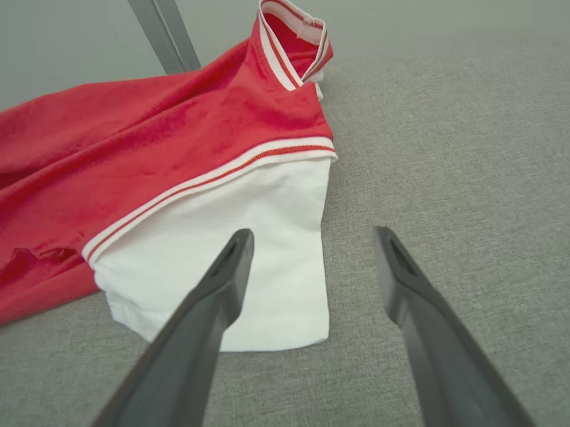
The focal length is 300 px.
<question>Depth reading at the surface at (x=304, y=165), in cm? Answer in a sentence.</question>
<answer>From where the picture was taken, the surface at (x=304, y=165) is about 17.2 cm away.</answer>
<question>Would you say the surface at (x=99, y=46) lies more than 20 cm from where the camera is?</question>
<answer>Yes.</answer>
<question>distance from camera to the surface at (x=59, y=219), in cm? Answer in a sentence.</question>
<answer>The depth of the surface at (x=59, y=219) is 21.2 cm.</answer>
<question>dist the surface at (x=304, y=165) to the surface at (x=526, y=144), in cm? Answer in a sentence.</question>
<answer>Measured point to point, the surface at (x=304, y=165) and the surface at (x=526, y=144) are 17.7 cm apart.</answer>
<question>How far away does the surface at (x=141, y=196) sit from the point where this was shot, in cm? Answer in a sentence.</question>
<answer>The surface at (x=141, y=196) sits 18.9 cm from the camera.</answer>
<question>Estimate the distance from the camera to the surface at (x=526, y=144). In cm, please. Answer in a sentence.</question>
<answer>The camera's distance to the surface at (x=526, y=144) comes out to 21.0 cm.</answer>
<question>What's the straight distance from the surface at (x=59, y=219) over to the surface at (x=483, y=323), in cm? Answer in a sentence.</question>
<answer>The real-world distance between the surface at (x=59, y=219) and the surface at (x=483, y=323) is approximately 27.3 cm.</answer>
